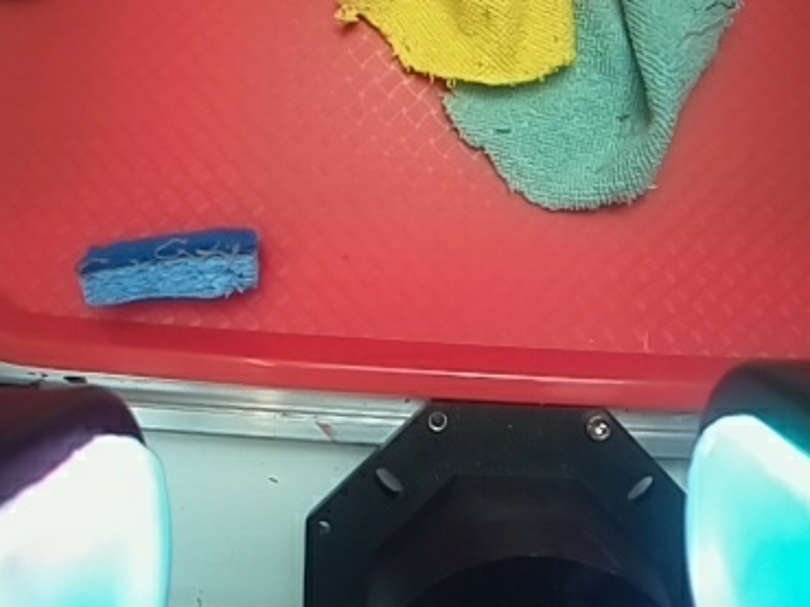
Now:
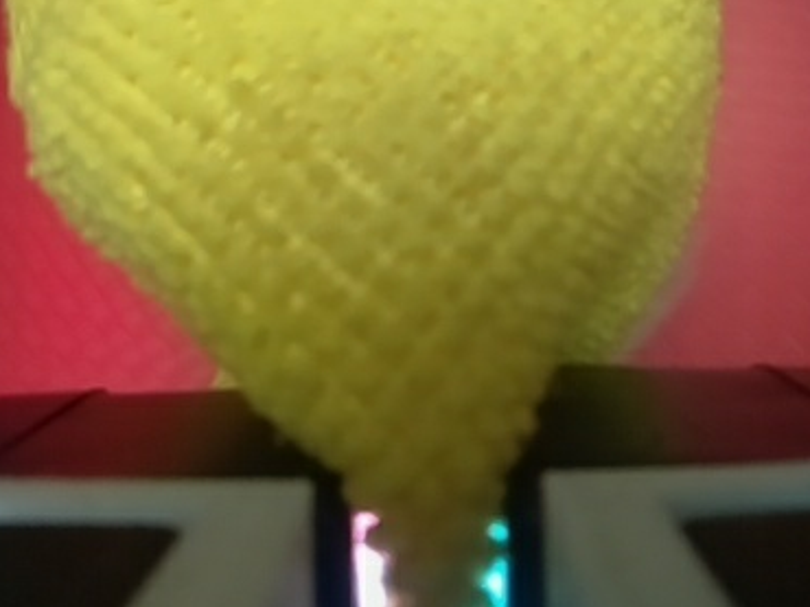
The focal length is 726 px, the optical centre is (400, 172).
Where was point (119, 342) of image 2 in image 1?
[197, 140]
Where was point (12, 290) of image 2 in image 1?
[110, 113]
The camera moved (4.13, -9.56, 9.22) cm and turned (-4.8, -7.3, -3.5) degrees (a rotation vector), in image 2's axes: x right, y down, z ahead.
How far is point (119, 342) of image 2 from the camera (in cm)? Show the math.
Same point in image 1: (197, 140)
Lens distortion: small
Without the rotation = (197, 140) rotated by (4.8, 7.3, 3.5) degrees = (297, 71)
Parallax in y = 71 - 342 = -271 px
Pixels from centre = 71 - 172 = -101 px
Depth = (focal length × move down - pixels from centre × move ahead) / parallax = (726 × (-9.56) - (-101) × 9.22) / (-271) = (-6940.56 - (-931.22)) / (-271) = -6009.34 / (-271) = 22.2 cm
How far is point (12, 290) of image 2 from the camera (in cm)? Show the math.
Same point in image 1: (110, 113)
Lens distortion: too large to triangulate
Depth by eye ≈ 22.5 cm
